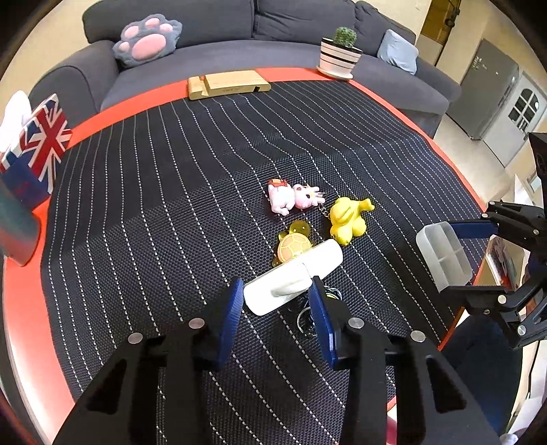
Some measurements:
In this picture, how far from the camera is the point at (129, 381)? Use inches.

about 1.6in

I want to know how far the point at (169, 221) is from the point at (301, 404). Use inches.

about 6.4in

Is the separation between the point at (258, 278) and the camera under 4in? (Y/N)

N

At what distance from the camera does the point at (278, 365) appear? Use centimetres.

about 11.5cm

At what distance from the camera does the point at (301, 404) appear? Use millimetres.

about 101mm

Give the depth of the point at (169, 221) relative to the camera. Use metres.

about 0.150m

